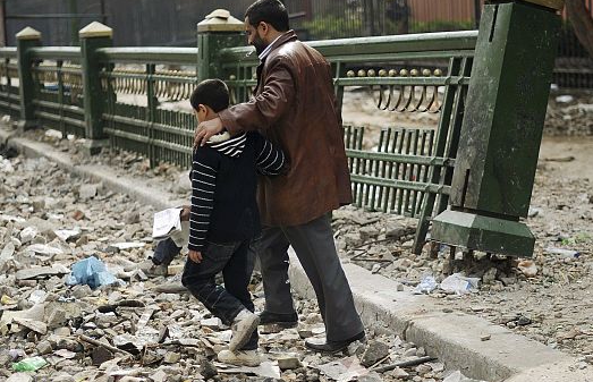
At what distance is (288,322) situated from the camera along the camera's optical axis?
5771mm

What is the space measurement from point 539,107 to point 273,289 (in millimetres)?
1746

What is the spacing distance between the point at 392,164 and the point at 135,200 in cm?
352

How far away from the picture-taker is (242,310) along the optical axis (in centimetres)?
520

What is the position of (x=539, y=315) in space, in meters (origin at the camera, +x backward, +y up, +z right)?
(-5.28, -0.60, 1.16)

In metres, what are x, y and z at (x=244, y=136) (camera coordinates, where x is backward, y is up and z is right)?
(-5.06, 0.25, -0.24)

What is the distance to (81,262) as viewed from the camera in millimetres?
7136

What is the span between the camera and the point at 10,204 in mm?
10581

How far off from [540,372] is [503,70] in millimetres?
1942

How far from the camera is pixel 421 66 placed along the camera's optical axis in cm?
1700

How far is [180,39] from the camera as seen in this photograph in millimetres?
28126

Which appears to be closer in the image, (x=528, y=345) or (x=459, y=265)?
(x=528, y=345)

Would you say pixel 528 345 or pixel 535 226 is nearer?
pixel 528 345

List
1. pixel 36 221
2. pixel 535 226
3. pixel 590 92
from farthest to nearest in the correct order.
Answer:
pixel 590 92, pixel 36 221, pixel 535 226

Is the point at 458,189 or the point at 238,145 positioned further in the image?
the point at 458,189

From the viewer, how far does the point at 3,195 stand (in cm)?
1113

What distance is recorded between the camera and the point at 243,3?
81.1 ft

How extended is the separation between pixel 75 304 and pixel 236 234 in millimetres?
1566

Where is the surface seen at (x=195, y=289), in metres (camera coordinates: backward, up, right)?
(-5.25, -0.47, -0.48)

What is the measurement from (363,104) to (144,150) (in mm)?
5581

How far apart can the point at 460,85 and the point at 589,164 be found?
496 cm

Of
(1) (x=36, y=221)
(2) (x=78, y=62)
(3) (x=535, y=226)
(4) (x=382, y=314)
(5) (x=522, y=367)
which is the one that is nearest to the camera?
(5) (x=522, y=367)

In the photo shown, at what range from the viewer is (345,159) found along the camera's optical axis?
534 centimetres
